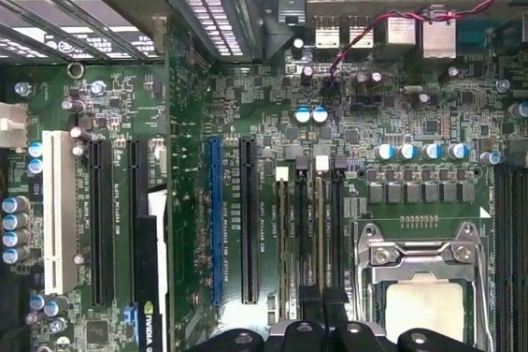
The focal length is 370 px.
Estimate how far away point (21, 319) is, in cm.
19.5
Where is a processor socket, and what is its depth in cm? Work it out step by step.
Pixel: (420, 286)
Edges: (356, 286), (486, 287)
Span in pixels = √((486 − 356)² + (287 − 286)²) = 130 px
True span ≈ 7.3 cm
Distance = focal length × true span ÷ span in pixels = 370 × 7.3 ÷ 130 = 20.8 cm
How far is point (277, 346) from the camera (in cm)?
10.1
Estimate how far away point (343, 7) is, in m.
0.18
